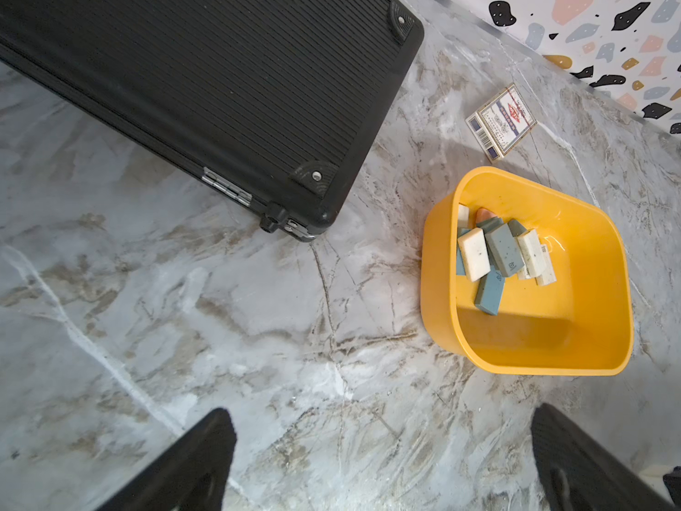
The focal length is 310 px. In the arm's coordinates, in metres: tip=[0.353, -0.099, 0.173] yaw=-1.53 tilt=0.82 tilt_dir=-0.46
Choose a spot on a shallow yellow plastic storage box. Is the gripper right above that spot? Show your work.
Shallow yellow plastic storage box: pixel (560, 328)
Going straight down, the gripper lands at: (287, 364)
Offset right in the picture: about 0.312 m
Offset up in the picture: about 0.022 m
Picture right, in the arm's axes = (cos(yaw), sin(yaw)) = (cos(-1.53), sin(-1.53)) = (0.041, -0.999)
Picture up, in the arm's axes = (-sin(yaw), cos(yaw)) = (0.999, 0.041)
Move = offset right * picture right + offset up * picture up = 0.312 * (0.041, -0.999) + 0.022 * (0.999, 0.041) = (0.035, -0.311) m
Target = tip + move = (0.353, -0.099) + (0.035, -0.311) = (0.388, -0.410) m
Length of the move = sqrt(0.035^2 + (-0.311)^2) = 0.313 m
Lined up (within 0.02 m)? 0.313 >= 0.02, so no
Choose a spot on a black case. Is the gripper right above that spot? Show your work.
Black case: pixel (242, 65)
Going straight down, the gripper lands at: (287, 364)
Offset right in the picture: about -0.051 m
Offset up in the picture: about 0.177 m
Picture right, in the arm's axes = (cos(yaw), sin(yaw)) = (cos(-1.53), sin(-1.53)) = (0.041, -0.999)
Picture up, in the arm's axes = (-sin(yaw), cos(yaw)) = (0.999, 0.041)
Move = offset right * picture right + offset up * picture up = -0.051 * (0.041, -0.999) + 0.177 * (0.999, 0.041) = (0.175, 0.058) m
Target = tip + move = (0.353, -0.099) + (0.175, 0.058) = (0.528, -0.041) m
Length of the move = sqrt(0.175^2 + 0.058^2) = 0.184 m
Lined up (within 0.02 m)? 0.184 >= 0.02, so no
